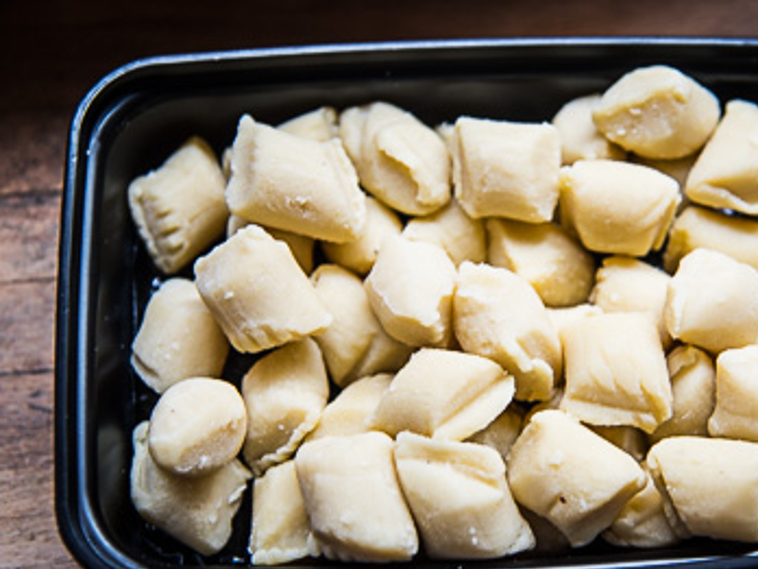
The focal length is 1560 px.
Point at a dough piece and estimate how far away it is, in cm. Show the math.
Pixel: (460, 500)
Edges: (399, 434), (510, 554)
Apparent span = √((510 - 399)² + (554 - 434)²) = 163 px
Real span ≈ 3.7 cm
Distance = focal length × real span / apparent span = 1560 × 3.7 / 163 = 35.4 cm
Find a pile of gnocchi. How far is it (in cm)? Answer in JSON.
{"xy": [495, 328], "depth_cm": 36.5}
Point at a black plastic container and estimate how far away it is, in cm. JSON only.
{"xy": [447, 92], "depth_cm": 39.9}
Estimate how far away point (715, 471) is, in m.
0.357
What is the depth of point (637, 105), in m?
0.385
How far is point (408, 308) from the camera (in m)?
0.366
